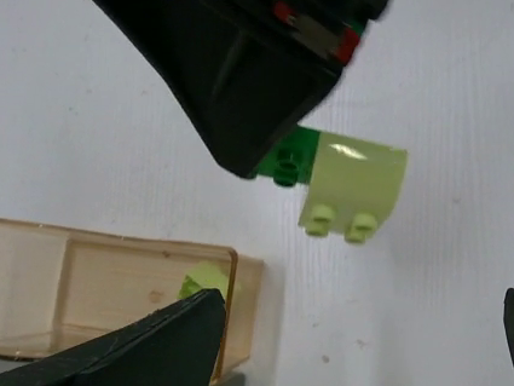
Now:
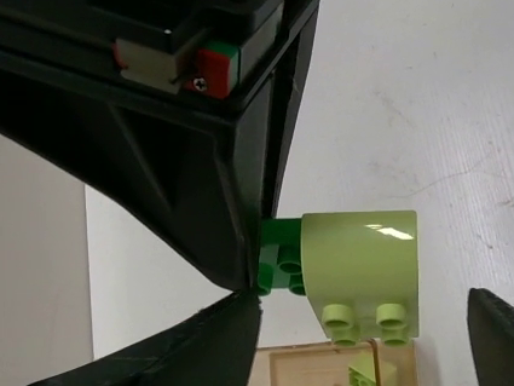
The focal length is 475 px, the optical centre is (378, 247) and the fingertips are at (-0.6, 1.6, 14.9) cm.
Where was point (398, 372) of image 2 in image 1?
[240, 292]
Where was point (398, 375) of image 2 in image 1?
[239, 296]
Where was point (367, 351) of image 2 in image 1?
[210, 263]
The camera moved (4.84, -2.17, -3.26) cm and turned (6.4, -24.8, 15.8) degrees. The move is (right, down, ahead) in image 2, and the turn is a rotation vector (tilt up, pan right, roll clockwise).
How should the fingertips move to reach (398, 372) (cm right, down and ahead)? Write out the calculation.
Same point in image 1: (240, 292)
Lens distortion: small
Corrected for the turn = (240, 292) rotated by (-6.4, 24.8, -15.8) degrees = (472, 352)
Disparity in x = 472 - 398 = 74 px
Pixels from centre = 472 - 378 = 94 px
Depth = (focal length × move right - pixels from centre × move ahead) / disparity = (475 × 4.84 - 94 × (-3.26)) / 74 = (2299 - (-306.44)) / 74 = 2605.44 / 74 = 35.2 cm
Right of the camera = (x - centre x) × depth / focal length = (398 - 378) × 35.2 / 475 = 1.5 cm
Down from the camera = (y - centre y) × depth / focal length = (372 - 247) × 35.2 / 475 = 9.3 cm
From the fingertips = (right, down, depth) - fingertips = (1.5, 9.3, 35.2) - (-0.6, 1.6, 14.9) = (2.1, 7.7, 20.3) cm
Between the fingers? no
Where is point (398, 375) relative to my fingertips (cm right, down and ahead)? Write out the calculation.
Same point in image 1: (239, 296)
Lens distortion: small
Corrected for the turn = (239, 296) rotated by (-6.4, 24.8, -15.8) degrees = (472, 357)
Disparity in x = 472 - 398 = 74 px
Pixels from centre = 472 - 378 = 94 px
Depth = (focal length × move right - pixels from centre × move ahead) / disparity = (475 × 4.84 - 94 × (-3.26)) / 74 = (2299 - (-306.44)) / 74 = 2605.44 / 74 = 35.2 cm
Right of the camera = (x - centre x) × depth / focal length = (398 - 378) × 35.2 / 475 = 1.5 cm
Down from the camera = (y - centre y) × depth / focal length = (375 - 247) × 35.2 / 475 = 9.5 cm
From the fingertips = (right, down, depth) - fingertips = (1.5, 9.5, 35.2) - (-0.6, 1.6, 14.9) = (2.1, 7.9, 20.3) cm
Between the fingers? no
